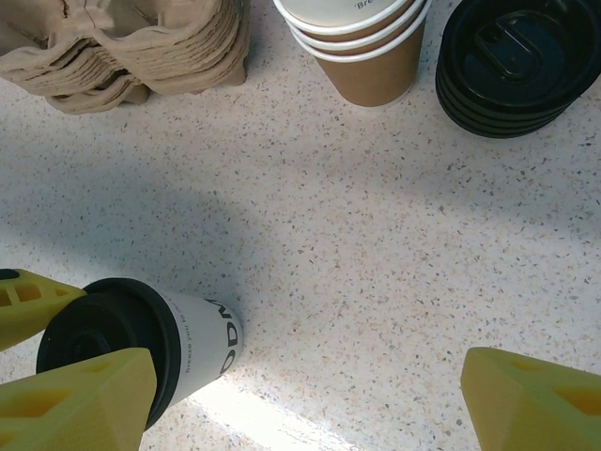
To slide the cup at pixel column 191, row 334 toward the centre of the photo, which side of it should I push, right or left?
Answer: Left.
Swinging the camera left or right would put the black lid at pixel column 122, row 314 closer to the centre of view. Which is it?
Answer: Left.
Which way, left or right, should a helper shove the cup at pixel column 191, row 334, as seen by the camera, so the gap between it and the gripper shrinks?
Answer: Right.
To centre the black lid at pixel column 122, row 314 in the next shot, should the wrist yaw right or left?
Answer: Left.
